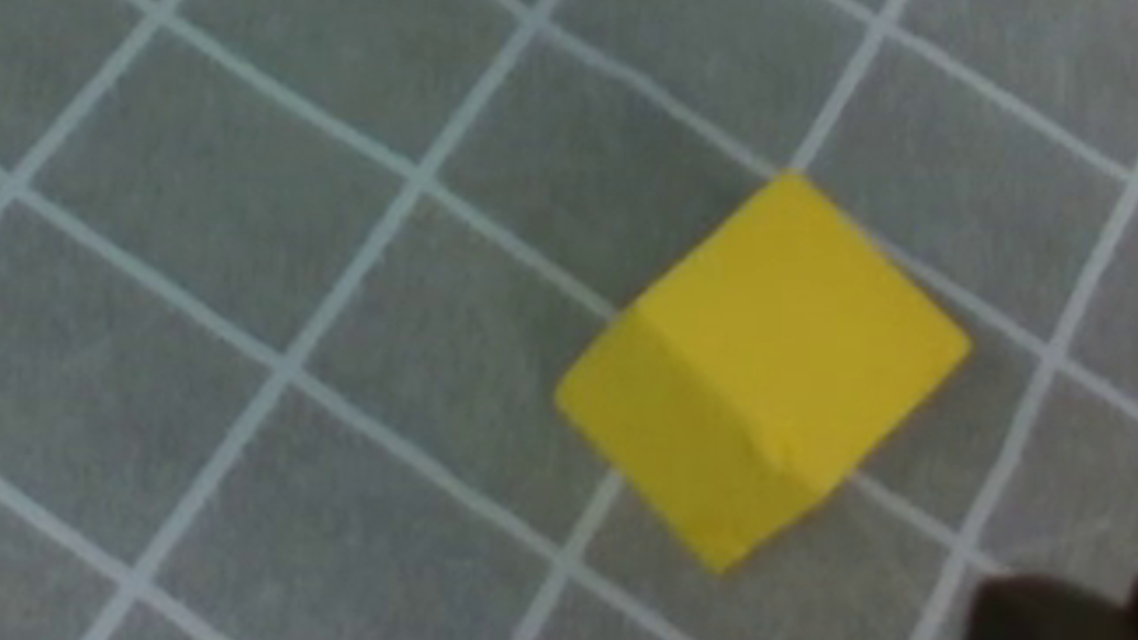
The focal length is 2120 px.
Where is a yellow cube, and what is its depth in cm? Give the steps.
Location: (740, 389)
Edge pixels: (637, 493), (877, 253)
Size in pixels = sqrt((877 - 637)^2 + (493 - 253)^2) = 339 px
Physical size: about 4.8 cm
Depth = focal length * physical size / size in pixels = 2120 * 4.8 / 339 = 30.0 cm
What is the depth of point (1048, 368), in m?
0.33
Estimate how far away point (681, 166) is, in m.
0.33
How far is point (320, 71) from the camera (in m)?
0.33
